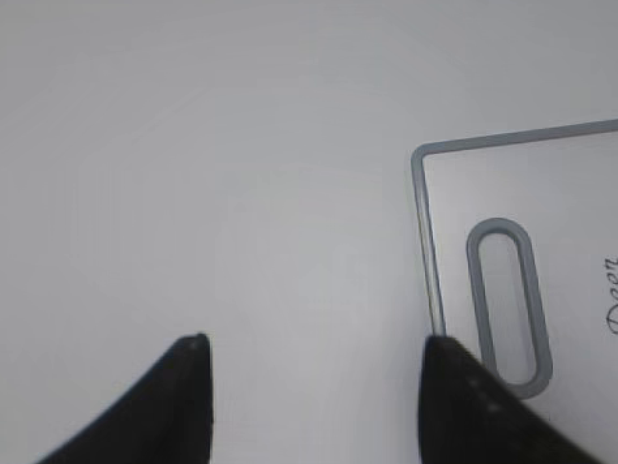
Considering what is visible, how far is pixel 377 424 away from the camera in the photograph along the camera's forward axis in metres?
0.41

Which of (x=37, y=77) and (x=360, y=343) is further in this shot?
(x=37, y=77)

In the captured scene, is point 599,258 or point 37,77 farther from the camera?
point 37,77

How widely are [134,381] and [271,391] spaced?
339 mm

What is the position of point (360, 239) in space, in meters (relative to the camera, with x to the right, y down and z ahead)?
(0.035, 0.005, 0.433)

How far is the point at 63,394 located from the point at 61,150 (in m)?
0.18

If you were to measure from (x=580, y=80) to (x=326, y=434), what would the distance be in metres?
0.29

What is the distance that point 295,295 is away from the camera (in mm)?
434

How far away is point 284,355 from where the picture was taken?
1.406 feet

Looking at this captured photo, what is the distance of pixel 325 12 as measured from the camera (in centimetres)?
46.7

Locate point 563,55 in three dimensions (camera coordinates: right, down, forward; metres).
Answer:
(0.171, -0.119, 0.431)

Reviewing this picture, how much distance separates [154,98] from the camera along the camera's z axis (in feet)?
1.57

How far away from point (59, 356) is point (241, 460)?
15.0cm

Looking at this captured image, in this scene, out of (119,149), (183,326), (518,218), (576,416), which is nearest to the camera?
(576,416)

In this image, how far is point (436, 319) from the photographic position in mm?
409

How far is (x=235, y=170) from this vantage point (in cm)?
45.8

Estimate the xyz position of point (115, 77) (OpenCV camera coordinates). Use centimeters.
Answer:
(-14.8, -11.9, 48.8)

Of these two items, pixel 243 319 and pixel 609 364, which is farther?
pixel 243 319

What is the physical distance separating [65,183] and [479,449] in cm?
43.5

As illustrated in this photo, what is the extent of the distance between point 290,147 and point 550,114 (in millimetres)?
177

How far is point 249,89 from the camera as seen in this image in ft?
1.53

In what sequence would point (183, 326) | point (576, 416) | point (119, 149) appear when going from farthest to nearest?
point (119, 149)
point (183, 326)
point (576, 416)

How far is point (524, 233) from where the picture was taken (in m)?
0.41
